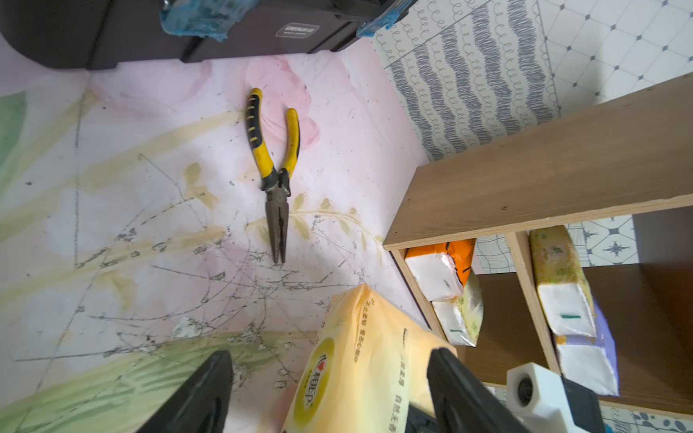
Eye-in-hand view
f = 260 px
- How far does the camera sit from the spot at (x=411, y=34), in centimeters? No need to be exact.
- 55 cm
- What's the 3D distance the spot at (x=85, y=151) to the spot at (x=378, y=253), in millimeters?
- 343 mm
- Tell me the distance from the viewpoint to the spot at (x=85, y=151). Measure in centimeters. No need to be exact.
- 16 cm
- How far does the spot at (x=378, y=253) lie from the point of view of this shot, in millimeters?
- 409 mm
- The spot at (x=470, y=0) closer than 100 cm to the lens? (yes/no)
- yes
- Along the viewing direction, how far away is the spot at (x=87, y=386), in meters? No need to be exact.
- 0.14 m
